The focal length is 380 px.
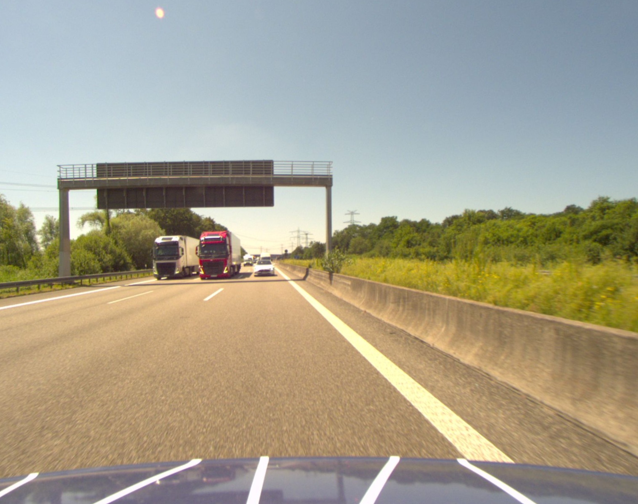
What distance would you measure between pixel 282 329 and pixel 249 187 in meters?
21.6

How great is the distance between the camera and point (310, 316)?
10746 mm

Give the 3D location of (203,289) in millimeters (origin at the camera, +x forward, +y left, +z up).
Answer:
(20910, 6668, -2094)

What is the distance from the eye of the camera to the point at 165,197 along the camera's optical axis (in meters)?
27.9

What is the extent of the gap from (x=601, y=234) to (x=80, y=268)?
273 feet

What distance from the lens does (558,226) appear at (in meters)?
81.5

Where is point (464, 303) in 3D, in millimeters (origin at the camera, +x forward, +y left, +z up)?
(6656, -2296, -852)

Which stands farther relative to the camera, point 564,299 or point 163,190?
point 163,190

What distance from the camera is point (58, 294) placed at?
763 inches

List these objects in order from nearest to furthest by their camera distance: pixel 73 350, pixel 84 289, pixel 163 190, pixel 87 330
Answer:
1. pixel 73 350
2. pixel 87 330
3. pixel 84 289
4. pixel 163 190

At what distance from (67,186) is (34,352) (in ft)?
79.4

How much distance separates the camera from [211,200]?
93.5 feet

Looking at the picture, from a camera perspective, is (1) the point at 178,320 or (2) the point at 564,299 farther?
(1) the point at 178,320

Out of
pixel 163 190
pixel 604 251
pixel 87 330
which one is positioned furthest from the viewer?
pixel 604 251

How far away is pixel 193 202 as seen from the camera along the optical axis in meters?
28.3

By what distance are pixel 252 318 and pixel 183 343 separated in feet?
10.6

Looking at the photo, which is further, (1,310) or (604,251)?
(604,251)

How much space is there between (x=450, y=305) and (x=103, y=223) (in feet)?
217

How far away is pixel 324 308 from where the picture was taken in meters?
12.4

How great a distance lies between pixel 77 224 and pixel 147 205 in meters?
40.1

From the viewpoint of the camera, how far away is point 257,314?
11309 millimetres

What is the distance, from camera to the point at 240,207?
94.4ft

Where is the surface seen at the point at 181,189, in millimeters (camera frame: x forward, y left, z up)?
(28196, 10693, 4780)
